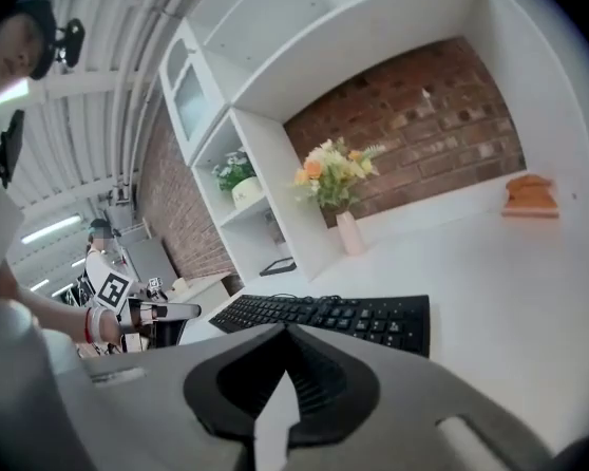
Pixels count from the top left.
**Does the gap between the lens and the spot at pixel <265, 97> exceed 89cm?**
No

**Quick one: the spot at pixel <379, 223> nearer the lens than the spot at pixel <204, 260>?**
Yes

**Need depth of the spot at pixel <223, 208> from the camera. In cm, please. Roughly is fine.**
55cm

